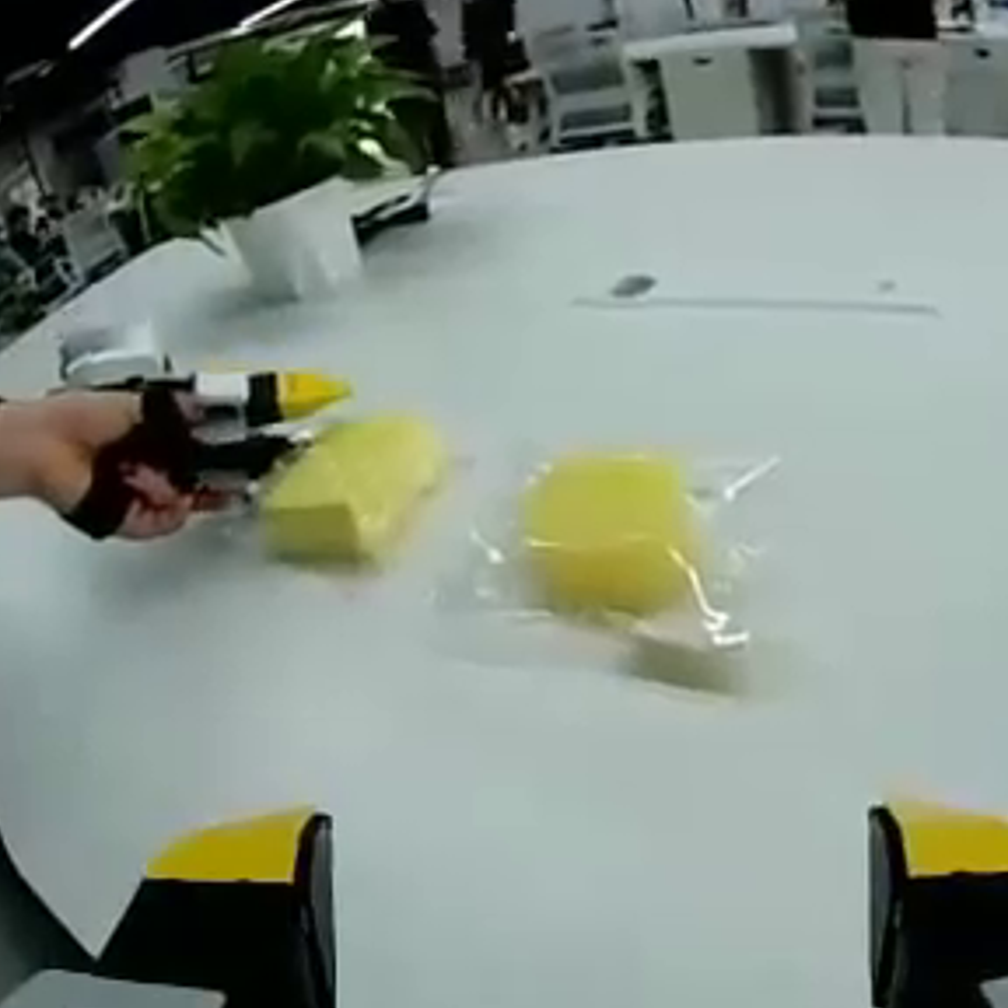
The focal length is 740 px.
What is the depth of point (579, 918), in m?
0.216
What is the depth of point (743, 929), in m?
0.202
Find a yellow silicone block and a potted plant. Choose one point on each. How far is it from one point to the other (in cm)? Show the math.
Yellow silicone block: pixel (607, 516), depth ≈ 32.1 cm
Potted plant: pixel (288, 120), depth ≈ 68.7 cm
Gap across the image ≈ 54.3 cm
Depth gap = 68.7 - 32.1 = 36.6 cm
Straight-line distance = √(gap across the image² + depth gap²) = √(54.3² + 36.6²) = 65.5 cm
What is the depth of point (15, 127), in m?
3.881
